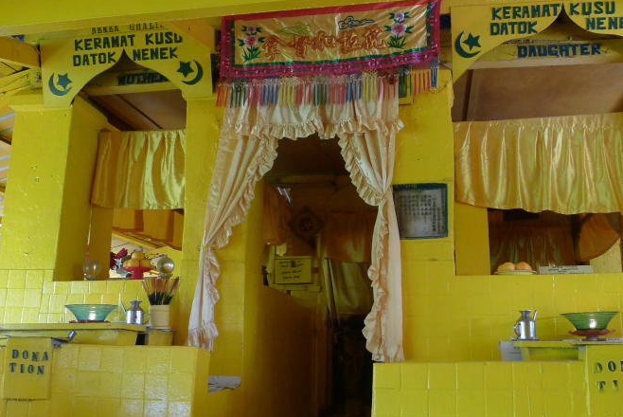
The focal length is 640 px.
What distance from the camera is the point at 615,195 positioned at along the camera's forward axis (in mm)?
6170

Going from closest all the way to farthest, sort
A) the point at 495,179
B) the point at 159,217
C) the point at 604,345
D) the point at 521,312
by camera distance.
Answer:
1. the point at 604,345
2. the point at 521,312
3. the point at 495,179
4. the point at 159,217

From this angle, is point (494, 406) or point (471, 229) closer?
point (494, 406)

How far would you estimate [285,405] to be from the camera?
24.0 feet

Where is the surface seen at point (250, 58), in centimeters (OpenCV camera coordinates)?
(-55, -138, 602)

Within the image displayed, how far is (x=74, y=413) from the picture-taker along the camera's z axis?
4518 millimetres

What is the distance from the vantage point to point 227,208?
5926 millimetres

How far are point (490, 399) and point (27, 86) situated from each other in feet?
18.6

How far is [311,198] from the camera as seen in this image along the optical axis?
34.9ft

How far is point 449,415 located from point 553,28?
4.11 metres

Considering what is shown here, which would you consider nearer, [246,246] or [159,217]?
[246,246]

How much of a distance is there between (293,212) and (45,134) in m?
4.33

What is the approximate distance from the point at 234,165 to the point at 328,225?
436 centimetres

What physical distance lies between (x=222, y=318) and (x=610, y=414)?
3.35 meters

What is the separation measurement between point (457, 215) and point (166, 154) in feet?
10.5

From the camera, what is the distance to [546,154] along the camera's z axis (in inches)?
253

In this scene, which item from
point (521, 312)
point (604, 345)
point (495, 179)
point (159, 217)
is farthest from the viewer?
point (159, 217)

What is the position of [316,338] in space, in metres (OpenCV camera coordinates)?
(0.08, 1.93, 9.52)

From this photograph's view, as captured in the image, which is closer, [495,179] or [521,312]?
[521,312]

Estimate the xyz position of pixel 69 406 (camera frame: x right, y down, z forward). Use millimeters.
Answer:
(-1656, 1359, 4545)

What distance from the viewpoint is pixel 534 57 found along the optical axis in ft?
20.5

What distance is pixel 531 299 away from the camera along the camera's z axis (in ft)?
17.8

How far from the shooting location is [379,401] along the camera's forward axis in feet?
13.5
